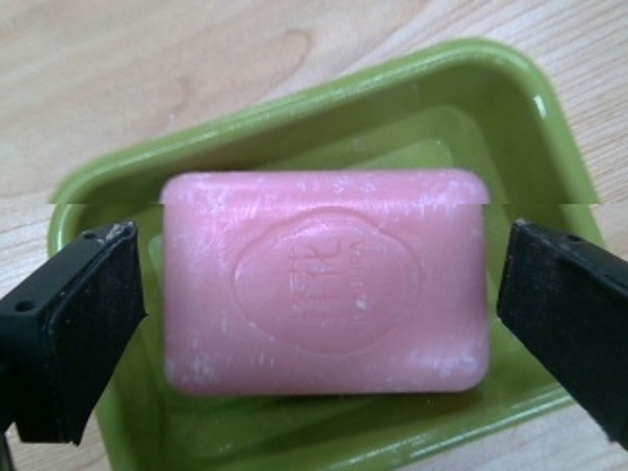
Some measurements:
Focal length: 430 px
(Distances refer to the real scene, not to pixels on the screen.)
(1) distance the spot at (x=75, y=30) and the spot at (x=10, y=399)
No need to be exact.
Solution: 12 cm.
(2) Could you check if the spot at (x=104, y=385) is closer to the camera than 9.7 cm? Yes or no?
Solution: Yes.
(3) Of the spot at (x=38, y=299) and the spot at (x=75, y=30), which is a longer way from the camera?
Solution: The spot at (x=75, y=30).
